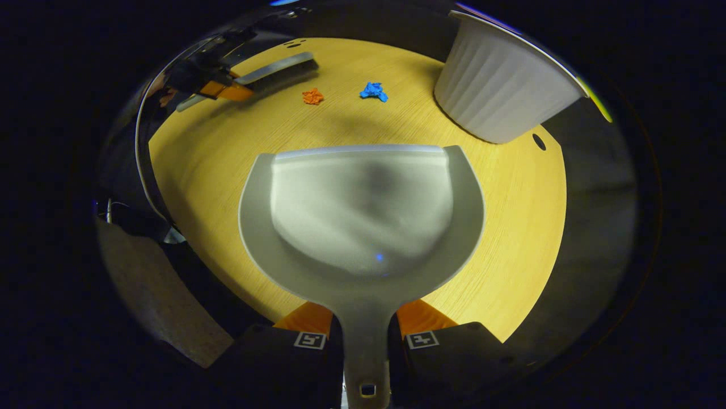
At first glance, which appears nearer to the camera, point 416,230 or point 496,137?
point 416,230

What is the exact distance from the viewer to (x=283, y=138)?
0.24m

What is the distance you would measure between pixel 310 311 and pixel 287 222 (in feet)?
0.32

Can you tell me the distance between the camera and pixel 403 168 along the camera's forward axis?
0.17 meters

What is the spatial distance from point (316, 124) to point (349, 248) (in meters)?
0.21

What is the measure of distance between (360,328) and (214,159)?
13.76 inches

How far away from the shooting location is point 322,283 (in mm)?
131

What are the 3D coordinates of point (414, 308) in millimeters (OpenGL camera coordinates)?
(33, -74, -100)

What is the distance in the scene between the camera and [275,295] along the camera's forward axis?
0.620 ft

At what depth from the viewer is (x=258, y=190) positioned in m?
0.15

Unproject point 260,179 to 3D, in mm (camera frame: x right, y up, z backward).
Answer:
(-102, 33, -155)

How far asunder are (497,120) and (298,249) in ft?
1.00

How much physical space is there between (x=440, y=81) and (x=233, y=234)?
1.355 ft

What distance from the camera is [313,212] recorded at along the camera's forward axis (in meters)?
0.16

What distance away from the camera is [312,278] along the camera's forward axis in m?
0.13

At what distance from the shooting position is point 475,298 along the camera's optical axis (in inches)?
7.24

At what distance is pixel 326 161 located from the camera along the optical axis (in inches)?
6.60

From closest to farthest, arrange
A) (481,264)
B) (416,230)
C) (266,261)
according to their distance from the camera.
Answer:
(266,261) → (416,230) → (481,264)

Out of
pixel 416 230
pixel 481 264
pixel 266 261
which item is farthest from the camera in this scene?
pixel 481 264

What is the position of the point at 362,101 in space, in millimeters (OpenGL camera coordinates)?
(-3, 200, -251)

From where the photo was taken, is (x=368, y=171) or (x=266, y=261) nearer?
(x=266, y=261)

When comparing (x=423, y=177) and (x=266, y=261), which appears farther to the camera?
(x=423, y=177)

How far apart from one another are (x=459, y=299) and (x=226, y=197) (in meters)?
0.37
